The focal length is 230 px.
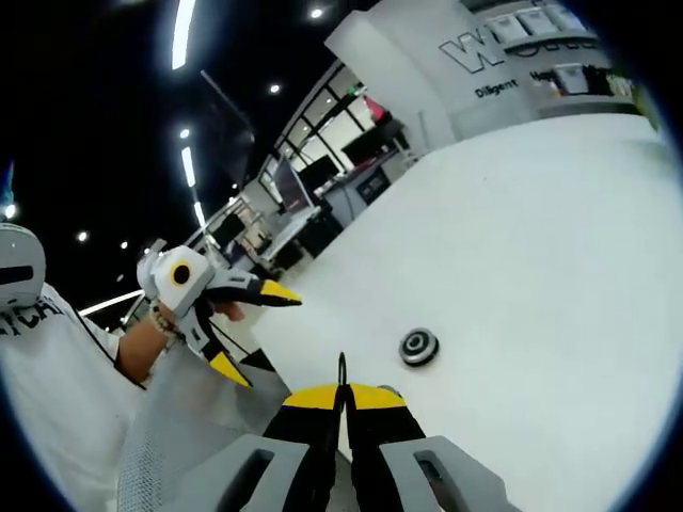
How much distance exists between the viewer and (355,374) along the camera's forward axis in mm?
261

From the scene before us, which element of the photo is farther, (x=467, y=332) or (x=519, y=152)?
(x=519, y=152)

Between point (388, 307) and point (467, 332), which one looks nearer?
point (467, 332)

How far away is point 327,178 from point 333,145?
4.780 ft

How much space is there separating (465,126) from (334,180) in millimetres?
2018

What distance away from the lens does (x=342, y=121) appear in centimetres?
311.5

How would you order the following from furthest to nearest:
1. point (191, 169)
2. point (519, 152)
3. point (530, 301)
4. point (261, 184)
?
1. point (261, 184)
2. point (191, 169)
3. point (519, 152)
4. point (530, 301)

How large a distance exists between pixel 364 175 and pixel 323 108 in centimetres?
207.4

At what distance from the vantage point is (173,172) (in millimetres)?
2429

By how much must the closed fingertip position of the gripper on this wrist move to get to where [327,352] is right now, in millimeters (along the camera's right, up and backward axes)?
(-30, -63, -204)

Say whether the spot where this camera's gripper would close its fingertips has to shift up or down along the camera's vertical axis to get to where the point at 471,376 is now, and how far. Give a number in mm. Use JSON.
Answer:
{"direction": "down", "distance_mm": 35}

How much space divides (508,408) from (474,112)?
127.6cm

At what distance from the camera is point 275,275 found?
376.1 centimetres

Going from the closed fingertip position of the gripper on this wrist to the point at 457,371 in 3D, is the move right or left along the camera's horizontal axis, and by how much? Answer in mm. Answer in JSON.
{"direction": "right", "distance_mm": 104}

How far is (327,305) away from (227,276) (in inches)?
9.05

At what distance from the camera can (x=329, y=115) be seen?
314.5 centimetres

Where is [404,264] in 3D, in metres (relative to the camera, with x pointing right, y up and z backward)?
(0.107, 0.013, -0.387)

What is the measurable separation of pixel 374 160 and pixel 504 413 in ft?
8.12

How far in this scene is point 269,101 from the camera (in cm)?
261.0

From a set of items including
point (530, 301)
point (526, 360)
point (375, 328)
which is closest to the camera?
point (526, 360)

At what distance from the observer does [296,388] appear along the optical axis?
0.30 meters

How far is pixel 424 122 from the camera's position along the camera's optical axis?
1.69 meters

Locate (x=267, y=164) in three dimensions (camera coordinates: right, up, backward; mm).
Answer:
(-1879, 2602, -4846)

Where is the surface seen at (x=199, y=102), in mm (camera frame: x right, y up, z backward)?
(-1621, 1881, -1583)

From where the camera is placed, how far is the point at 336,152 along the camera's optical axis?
3734 mm

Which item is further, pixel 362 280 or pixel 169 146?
pixel 169 146

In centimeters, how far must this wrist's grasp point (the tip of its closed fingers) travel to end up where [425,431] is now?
10.8
